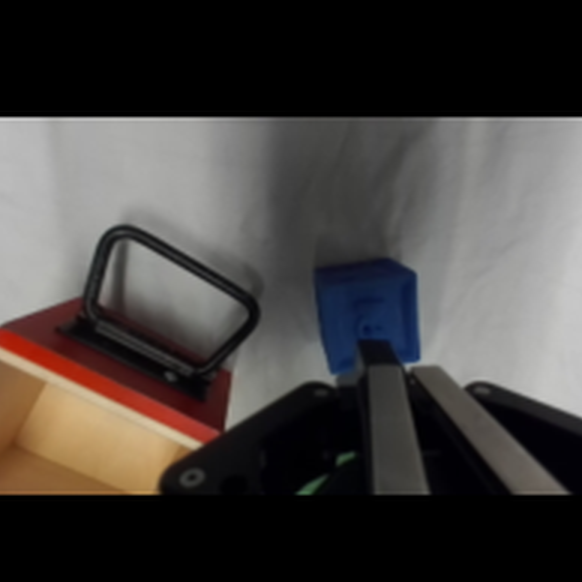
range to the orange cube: not visible
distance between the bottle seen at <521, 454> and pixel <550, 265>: no bottle visible
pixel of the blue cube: <367, 313>
